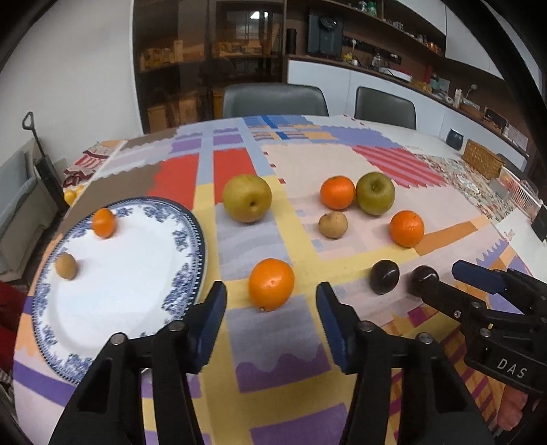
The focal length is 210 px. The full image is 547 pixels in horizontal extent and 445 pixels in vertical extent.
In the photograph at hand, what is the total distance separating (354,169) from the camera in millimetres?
321

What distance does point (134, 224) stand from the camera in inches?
7.98

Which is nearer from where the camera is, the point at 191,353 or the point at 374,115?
the point at 191,353

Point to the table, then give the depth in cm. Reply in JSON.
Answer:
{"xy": [280, 346], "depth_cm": 12.8}

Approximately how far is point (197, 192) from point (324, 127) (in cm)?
41.3

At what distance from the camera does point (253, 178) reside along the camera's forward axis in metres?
0.194

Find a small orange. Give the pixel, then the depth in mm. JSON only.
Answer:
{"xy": [103, 222], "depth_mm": 178}

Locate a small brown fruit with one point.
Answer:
(66,266)

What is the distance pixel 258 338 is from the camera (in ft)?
0.431

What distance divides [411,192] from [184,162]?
382 mm

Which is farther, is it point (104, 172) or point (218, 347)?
point (104, 172)

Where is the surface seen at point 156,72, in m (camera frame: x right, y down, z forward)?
(-0.667, -0.937, 0.818)

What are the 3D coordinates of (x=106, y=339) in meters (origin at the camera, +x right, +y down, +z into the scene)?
(-0.128, 0.082, 0.110)

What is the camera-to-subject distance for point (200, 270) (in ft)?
0.500

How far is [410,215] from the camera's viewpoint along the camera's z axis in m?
0.182

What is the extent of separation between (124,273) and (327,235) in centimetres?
19.6

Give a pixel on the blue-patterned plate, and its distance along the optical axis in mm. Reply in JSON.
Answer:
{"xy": [185, 239], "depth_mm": 179}

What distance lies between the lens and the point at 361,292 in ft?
0.520

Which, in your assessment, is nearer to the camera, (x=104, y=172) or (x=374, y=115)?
(x=104, y=172)

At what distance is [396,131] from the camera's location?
0.599m

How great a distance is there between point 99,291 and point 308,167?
31.6 centimetres
